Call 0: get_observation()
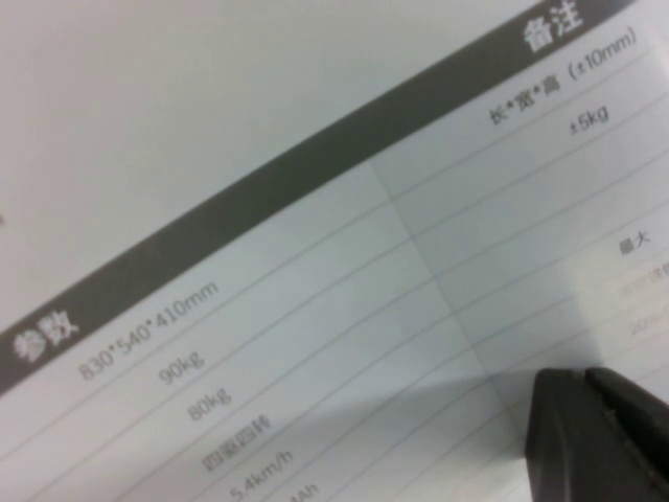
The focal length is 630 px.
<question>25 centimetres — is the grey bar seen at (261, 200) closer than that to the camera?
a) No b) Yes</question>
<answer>b</answer>
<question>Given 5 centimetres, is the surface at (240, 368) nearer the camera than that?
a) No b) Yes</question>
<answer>a</answer>
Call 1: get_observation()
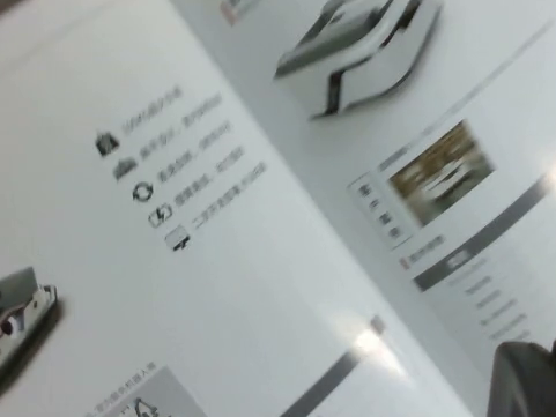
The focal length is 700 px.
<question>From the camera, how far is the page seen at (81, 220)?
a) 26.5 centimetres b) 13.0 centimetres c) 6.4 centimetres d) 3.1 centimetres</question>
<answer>a</answer>
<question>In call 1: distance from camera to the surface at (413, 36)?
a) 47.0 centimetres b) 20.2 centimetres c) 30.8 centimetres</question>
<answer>c</answer>
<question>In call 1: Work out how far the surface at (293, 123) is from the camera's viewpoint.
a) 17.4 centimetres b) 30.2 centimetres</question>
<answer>b</answer>
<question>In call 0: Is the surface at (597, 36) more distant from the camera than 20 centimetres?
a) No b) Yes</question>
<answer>a</answer>
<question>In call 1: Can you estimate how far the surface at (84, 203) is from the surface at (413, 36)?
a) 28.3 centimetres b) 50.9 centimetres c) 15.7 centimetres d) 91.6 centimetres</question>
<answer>c</answer>
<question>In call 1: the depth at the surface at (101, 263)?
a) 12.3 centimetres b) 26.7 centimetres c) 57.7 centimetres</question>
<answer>b</answer>
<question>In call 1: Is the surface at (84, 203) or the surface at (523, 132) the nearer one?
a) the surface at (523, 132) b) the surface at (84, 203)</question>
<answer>b</answer>
